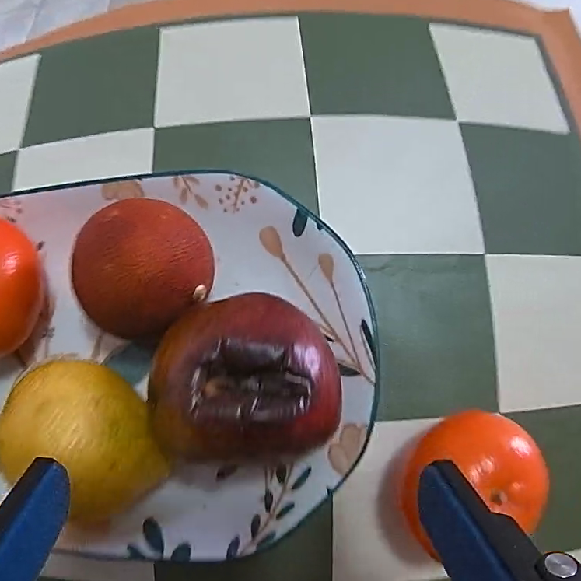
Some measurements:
**Which sits closer to the frame's left border: the yellow citrus or the rotten dark-red apple?**
the yellow citrus

**Which way should I push the yellow citrus to get it farther from the rotten dark-red apple: right or left, from the camera's view?**
left

